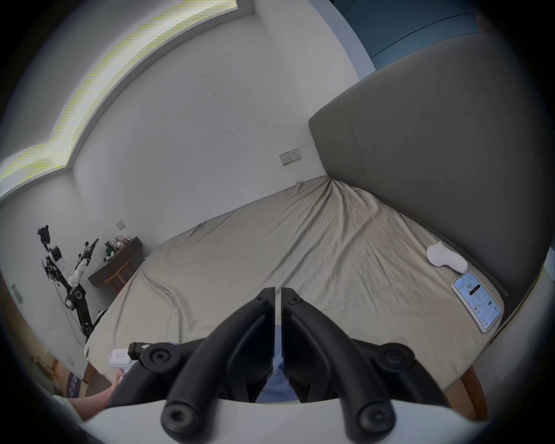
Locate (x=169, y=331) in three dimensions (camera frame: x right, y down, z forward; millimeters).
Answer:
(-393, 398, 427)

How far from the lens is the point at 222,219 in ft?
4.510

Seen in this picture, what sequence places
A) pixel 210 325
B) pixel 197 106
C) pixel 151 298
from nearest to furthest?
1. pixel 210 325
2. pixel 151 298
3. pixel 197 106

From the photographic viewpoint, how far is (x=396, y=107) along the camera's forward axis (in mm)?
298

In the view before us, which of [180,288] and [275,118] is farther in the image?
[275,118]

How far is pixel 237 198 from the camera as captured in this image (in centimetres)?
148.6

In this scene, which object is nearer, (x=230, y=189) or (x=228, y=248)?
(x=228, y=248)

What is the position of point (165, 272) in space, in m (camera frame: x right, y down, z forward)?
(-0.730, 0.326, 0.881)

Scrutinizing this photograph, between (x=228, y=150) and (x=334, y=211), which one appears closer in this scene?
(x=334, y=211)

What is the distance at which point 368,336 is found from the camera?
0.244m

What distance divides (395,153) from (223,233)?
1.045m

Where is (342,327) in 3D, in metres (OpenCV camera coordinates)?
(0.139, 0.225, 0.289)

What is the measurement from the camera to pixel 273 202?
124.1cm

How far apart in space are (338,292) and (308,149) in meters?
1.267

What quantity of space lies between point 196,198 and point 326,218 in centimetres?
126.4

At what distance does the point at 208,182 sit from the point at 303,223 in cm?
105.7

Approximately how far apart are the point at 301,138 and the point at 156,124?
4.593ft

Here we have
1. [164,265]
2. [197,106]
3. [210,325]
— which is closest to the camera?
[210,325]

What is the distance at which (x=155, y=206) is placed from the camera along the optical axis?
145.2cm

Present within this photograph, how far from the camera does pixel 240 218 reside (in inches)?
47.78

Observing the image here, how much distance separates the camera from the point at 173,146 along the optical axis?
1231 millimetres

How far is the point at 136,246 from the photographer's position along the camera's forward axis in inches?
59.86

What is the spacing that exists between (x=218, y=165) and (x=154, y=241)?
124.2 centimetres
